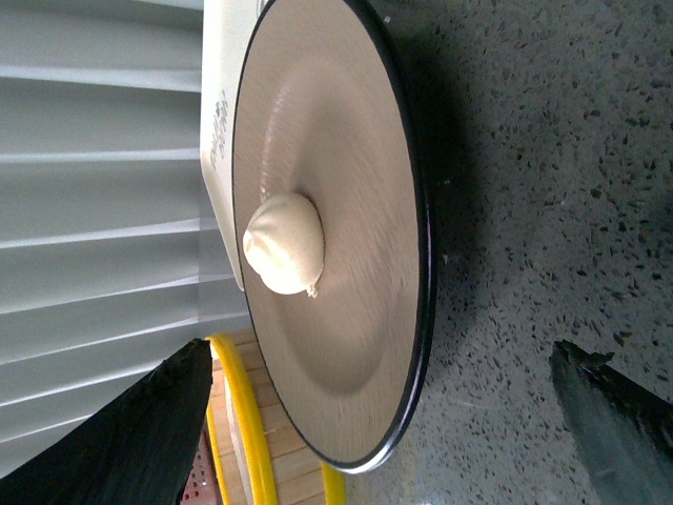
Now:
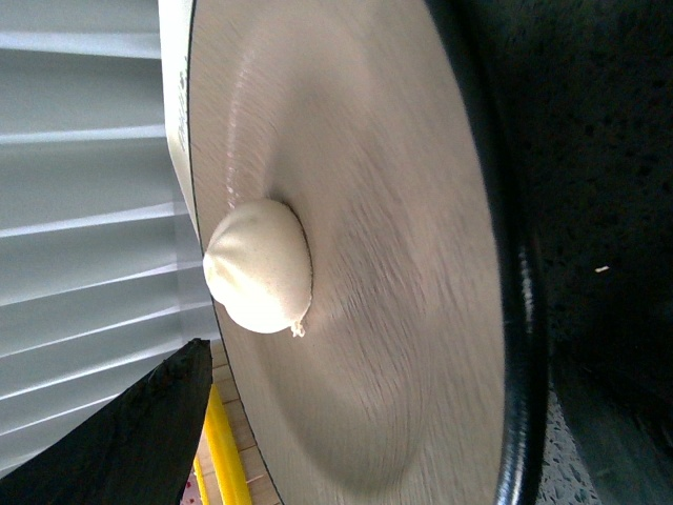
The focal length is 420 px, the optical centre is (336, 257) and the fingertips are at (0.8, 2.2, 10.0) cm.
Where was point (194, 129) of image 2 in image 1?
[237, 143]
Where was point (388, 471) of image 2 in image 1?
[370, 371]
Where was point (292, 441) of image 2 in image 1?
[305, 378]
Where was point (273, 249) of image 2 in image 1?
[297, 226]
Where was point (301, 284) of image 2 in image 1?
[315, 253]
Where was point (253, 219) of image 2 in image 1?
[283, 204]
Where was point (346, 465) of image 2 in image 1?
[344, 381]
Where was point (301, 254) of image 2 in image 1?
[316, 230]
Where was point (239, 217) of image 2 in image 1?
[272, 203]
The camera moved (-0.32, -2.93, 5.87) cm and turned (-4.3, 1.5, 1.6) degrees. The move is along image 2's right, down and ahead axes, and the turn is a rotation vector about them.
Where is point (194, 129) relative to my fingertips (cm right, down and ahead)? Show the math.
Match in image 1: (237, 143)
Lens distortion: small
Without the rotation = (237, 143) rotated by (4.3, -1.5, -1.6) degrees = (219, 111)
Shift in x = 219 - 194 = 25 px
Pixels from centre = 219 - 336 = -117 px
Depth = (focal length * move right - pixels from centre * move ahead) / shift = (420 * (-0.32) - (-117) * 5.87) / 25 = (-134.4 - (-686.79)) / 25 = 552.39 / 25 = 22.1 cm
Right of the camera = (x - centre x) * depth / focal length = (194 - 336) * 22.1 / 420 = -7.5 cm
Down from the camera = (y - centre y) * depth / focal length = (129 - 257) * 22.1 / 420 = -6.7 cm
Offset = (right, down, depth) - fingertips = (-7.5, -6.7, 22.1) - (0.8, 2.2, 10.0) = (-8.3, -8.9, 12.1) cm
Between the fingers? no
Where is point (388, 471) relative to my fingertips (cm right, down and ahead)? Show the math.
Match in image 1: (370, 371)
Lens distortion: small
Without the rotation = (370, 371) rotated by (4.3, -1.5, -1.6) degrees = (361, 337)
Shift in y = 337 - 471 = -134 px
Pixels from centre = 337 - 257 = 80 px
Depth = (focal length * move down - pixels from centre * move ahead) / shift = (420 * (-2.93) - 80 * 5.87) / (-134) = (-1230.6 - 469.6) / (-134) = -1700.2 / (-134) = 12.7 cm
Right of the camera = (x - centre x) * depth / focal length = (388 - 336) * 12.7 / 420 = 1.6 cm
Down from the camera = (y - centre y) * depth / focal length = (471 - 257) * 12.7 / 420 = 6.5 cm
Offset = (right, down, depth) - fingertips = (1.6, 6.5, 12.7) - (0.8, 2.2, 10.0) = (0.8, 4.3, 2.7) cm
Between the fingers? no
